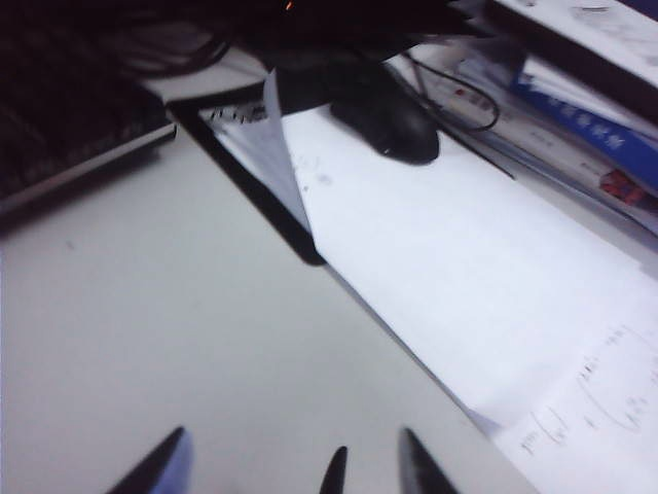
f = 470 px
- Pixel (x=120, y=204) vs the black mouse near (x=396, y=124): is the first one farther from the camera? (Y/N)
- N
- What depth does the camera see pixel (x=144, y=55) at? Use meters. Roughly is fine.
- 0.42 m
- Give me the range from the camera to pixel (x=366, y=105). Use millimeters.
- 414 mm
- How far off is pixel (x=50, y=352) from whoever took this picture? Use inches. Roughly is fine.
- 8 in
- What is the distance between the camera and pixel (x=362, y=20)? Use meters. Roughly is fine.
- 0.51 m
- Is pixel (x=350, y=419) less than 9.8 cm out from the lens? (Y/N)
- N
